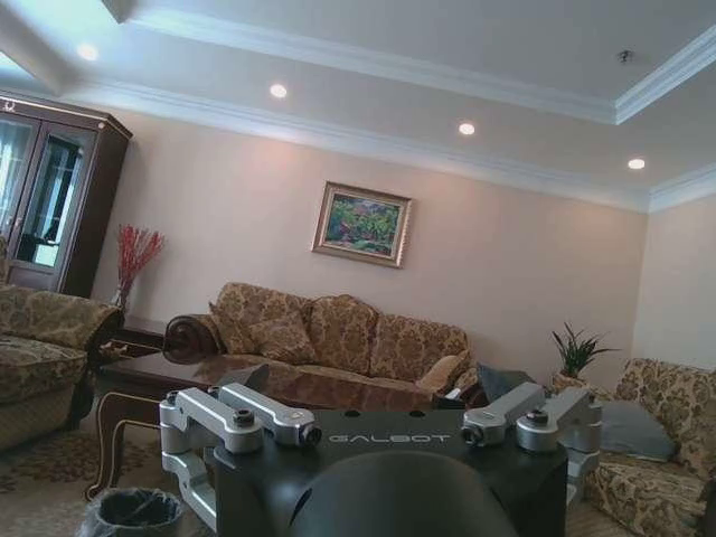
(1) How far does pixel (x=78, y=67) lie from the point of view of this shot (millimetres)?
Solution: 3730 millimetres
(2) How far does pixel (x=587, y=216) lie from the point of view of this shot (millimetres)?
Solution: 4003 millimetres
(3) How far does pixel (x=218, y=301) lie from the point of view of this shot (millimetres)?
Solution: 3431 millimetres
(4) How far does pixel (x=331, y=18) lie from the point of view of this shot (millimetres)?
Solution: 2680 millimetres
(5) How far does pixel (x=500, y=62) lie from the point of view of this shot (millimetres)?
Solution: 2790 millimetres
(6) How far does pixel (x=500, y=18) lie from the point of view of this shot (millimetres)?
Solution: 2413 millimetres
